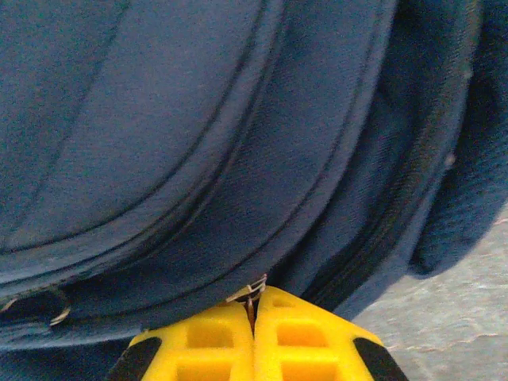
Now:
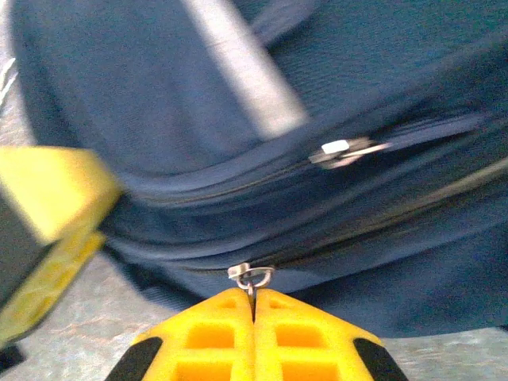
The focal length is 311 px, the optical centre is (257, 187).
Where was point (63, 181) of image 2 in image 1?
out of view
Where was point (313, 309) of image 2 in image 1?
on the gripper
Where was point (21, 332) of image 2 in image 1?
out of view
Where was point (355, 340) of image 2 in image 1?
on the gripper
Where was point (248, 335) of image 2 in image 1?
on the gripper
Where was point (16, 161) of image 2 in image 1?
out of view
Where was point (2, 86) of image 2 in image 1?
out of view
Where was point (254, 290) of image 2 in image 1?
on the gripper
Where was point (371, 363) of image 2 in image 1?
on the gripper
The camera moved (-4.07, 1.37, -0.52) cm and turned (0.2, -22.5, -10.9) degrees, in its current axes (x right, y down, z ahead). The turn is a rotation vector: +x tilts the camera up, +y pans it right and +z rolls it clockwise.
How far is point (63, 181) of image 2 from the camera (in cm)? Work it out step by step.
In image 1: out of view, so can't triangulate
Estimated depth ≈ 10.1 cm
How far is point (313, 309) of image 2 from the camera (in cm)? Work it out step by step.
In image 1: it moves with the camera, so can't triangulate
Estimated depth ≈ 7.6 cm
